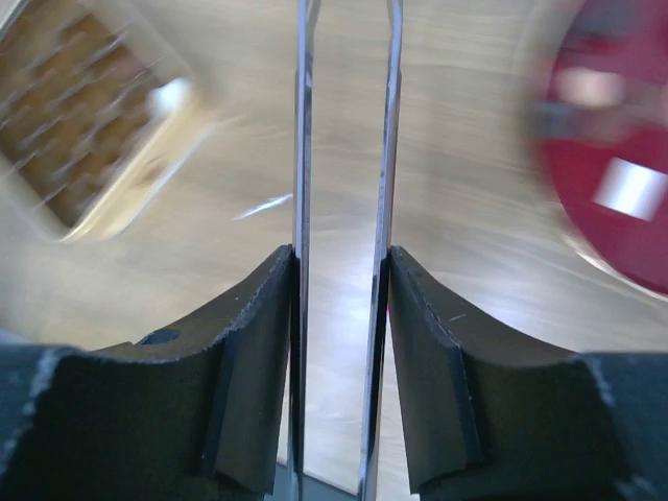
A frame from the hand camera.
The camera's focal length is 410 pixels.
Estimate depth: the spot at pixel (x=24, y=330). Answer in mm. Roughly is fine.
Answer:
433 millimeters
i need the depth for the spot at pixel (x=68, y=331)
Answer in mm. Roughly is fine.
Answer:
422 millimeters
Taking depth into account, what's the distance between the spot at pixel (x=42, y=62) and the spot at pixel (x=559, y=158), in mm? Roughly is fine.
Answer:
479 millimeters
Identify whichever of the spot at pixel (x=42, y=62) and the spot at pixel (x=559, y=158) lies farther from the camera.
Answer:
The spot at pixel (x=42, y=62)
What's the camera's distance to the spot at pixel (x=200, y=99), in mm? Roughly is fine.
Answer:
389 millimeters
